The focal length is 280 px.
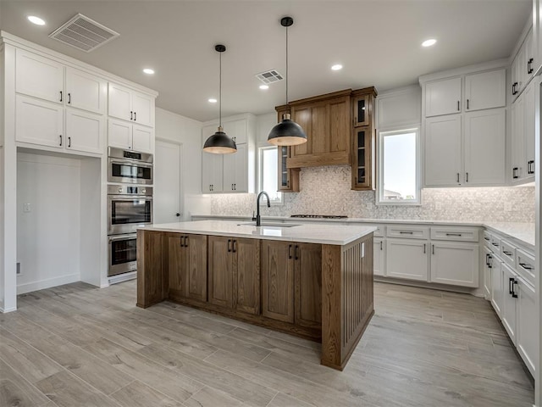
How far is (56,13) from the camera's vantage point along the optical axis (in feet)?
8.98

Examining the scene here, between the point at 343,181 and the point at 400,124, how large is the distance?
1.28 meters

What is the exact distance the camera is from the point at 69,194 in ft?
13.9

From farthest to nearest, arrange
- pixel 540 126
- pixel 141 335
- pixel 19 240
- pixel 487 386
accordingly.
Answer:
pixel 19 240
pixel 141 335
pixel 487 386
pixel 540 126

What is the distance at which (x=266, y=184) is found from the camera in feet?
19.4

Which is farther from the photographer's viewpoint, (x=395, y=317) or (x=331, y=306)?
(x=395, y=317)

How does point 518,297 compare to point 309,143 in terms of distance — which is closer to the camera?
point 518,297

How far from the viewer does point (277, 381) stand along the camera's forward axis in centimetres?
189

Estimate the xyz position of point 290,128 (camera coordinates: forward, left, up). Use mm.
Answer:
(2867, -194, 764)

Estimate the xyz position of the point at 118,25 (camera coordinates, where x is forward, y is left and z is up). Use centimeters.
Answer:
(292, 159, 184)

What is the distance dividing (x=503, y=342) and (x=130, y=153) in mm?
4994

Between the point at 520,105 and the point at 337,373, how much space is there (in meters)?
3.48

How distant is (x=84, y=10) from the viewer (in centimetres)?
269

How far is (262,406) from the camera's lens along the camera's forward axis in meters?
1.66

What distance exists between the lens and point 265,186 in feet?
19.4

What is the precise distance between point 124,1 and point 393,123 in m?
3.88

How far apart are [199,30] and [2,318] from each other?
12.0 ft

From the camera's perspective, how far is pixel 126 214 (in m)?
4.31

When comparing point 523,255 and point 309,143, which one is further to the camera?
point 309,143

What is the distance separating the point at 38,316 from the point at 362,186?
4.48 m

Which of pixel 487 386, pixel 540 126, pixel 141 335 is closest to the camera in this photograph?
pixel 540 126

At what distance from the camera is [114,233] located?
13.6ft

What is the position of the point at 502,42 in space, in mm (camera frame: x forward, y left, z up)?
(3193, -2631, 1823)
